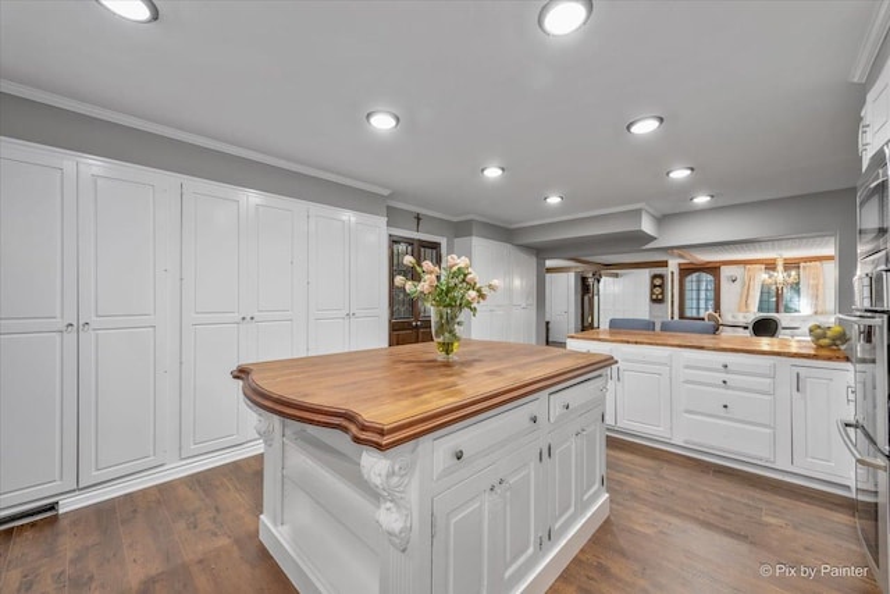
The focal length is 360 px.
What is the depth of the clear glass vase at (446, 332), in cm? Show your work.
Opposite edges: (446, 307), (445, 359)
True span: about 27.1 cm
Span in the image = sqrt((446 - 445)^2 + (359 - 307)^2) = 52 px
Depth = focal length * true span / span in the image = 360 * 27.1 / 52 = 187.6 cm
